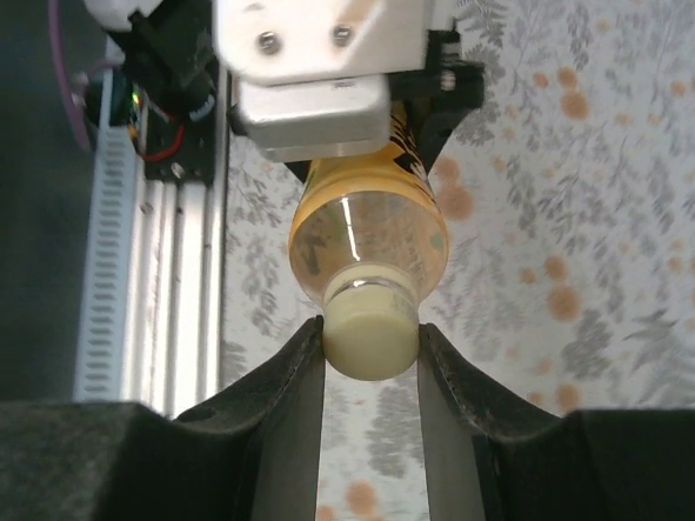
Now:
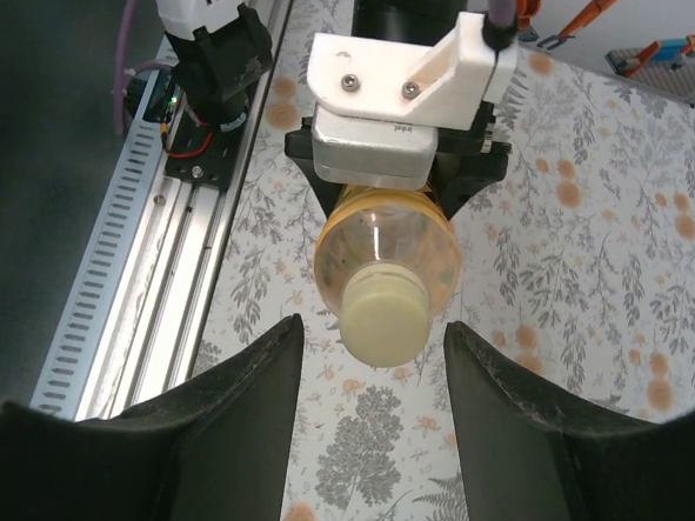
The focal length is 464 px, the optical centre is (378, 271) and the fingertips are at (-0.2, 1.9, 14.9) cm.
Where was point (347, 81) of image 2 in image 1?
[263, 42]
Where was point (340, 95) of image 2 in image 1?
[260, 62]
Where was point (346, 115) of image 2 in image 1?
[273, 85]
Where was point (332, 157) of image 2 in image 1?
[271, 137]
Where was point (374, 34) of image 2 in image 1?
out of view
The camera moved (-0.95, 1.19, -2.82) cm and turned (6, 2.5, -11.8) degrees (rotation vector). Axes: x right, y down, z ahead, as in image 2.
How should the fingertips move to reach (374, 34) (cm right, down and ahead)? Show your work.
Same point in image 1: out of view, so can't triangulate
Depth by eye: about 21.7 cm
Right of the camera = (x - centre x) * depth / focal length = (374 - 378) * 21.7 / 464 = -0.2 cm
Down from the camera = (y - centre y) * depth / focal length = (34 - 271) * 21.7 / 464 = -11.1 cm
From the fingertips = (right, down, depth) - fingertips = (-0.2, -11.1, 21.7) - (-0.2, 1.9, 14.9) = (0.0, -13.0, 6.8) cm
Is that point where the fingertips would close? no
